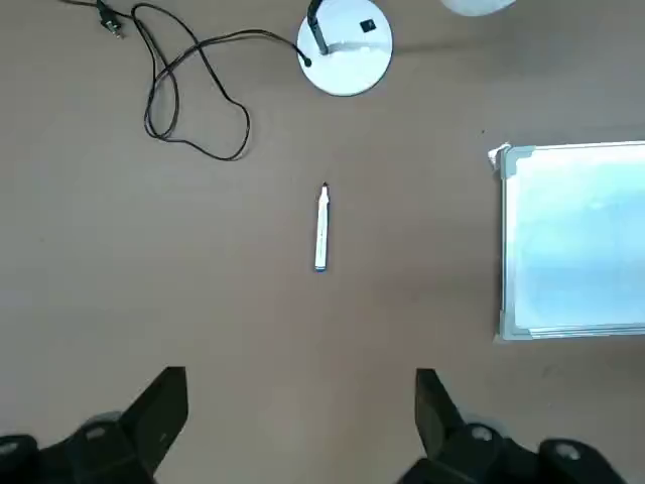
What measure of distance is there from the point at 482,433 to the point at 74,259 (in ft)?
2.298

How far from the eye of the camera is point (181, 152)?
23.88 inches

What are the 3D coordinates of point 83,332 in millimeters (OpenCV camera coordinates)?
(-402, 141, 647)

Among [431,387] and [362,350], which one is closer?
[431,387]

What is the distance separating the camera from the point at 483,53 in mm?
571

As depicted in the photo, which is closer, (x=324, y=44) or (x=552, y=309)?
(x=324, y=44)

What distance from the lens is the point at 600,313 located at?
60.0cm

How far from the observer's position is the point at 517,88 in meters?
0.574

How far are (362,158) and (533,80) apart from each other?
0.905 ft

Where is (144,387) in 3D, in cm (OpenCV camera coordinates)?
(-30.2, 23.6, 65.3)

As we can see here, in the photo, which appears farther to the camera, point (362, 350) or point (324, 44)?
point (362, 350)

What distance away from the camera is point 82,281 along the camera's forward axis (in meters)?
0.637

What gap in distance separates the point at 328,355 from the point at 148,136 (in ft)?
1.466

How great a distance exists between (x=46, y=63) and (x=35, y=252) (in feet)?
0.980

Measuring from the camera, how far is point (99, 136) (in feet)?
1.998

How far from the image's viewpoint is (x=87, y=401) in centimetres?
66.1

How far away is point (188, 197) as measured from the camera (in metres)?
0.614
